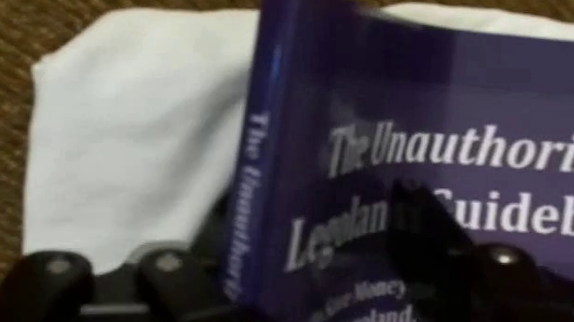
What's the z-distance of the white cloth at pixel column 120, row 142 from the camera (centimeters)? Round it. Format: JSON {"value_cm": 15}
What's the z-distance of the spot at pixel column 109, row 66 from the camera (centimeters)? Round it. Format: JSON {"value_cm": 15}
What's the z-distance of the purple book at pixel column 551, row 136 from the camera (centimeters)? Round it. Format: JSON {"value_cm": 18}
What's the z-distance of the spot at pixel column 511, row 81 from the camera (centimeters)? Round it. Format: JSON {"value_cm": 18}
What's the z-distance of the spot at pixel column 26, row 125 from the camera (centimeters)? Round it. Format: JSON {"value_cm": 16}
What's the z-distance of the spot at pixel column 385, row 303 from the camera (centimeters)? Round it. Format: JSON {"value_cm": 17}
